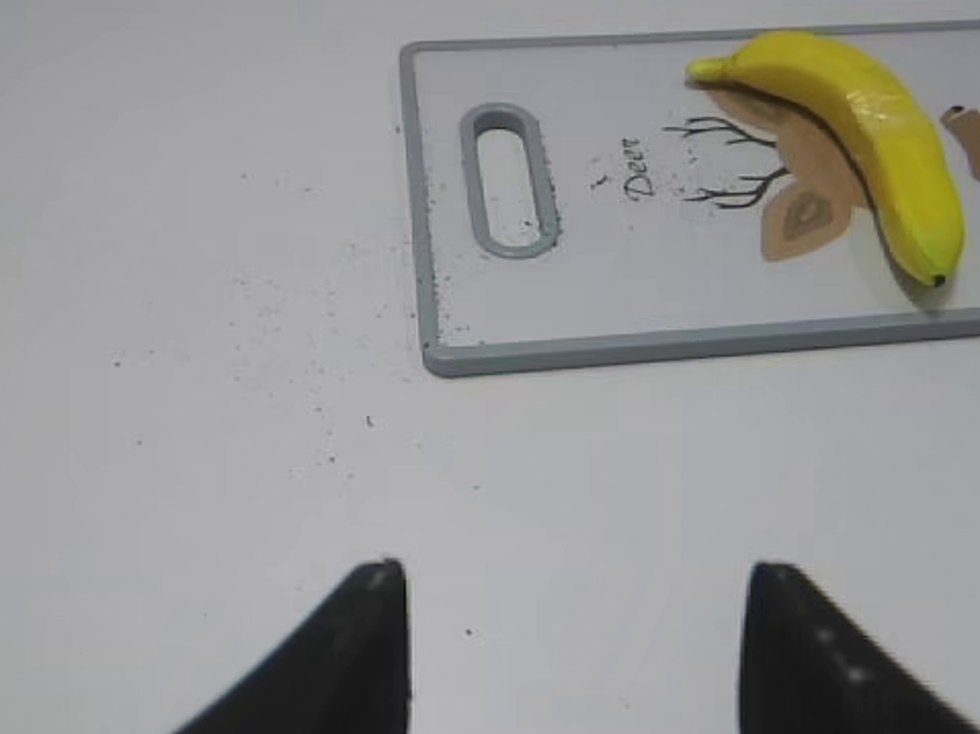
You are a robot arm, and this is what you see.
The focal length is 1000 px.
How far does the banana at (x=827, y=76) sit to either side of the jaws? Right 12.6 cm.
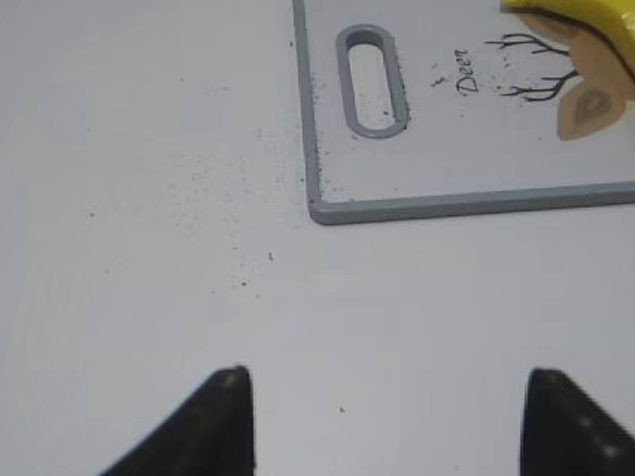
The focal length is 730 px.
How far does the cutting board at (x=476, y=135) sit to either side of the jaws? Right 5.9 cm.
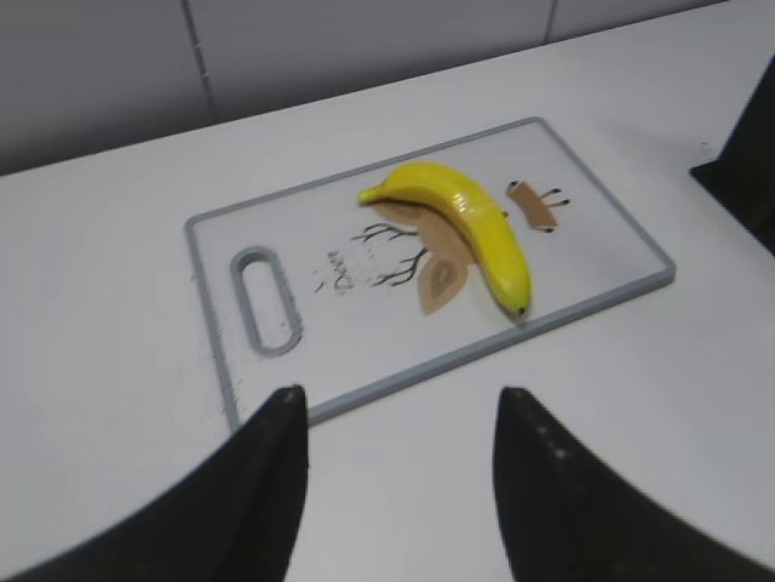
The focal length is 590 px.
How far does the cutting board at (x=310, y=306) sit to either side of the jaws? Left 6.7 cm.
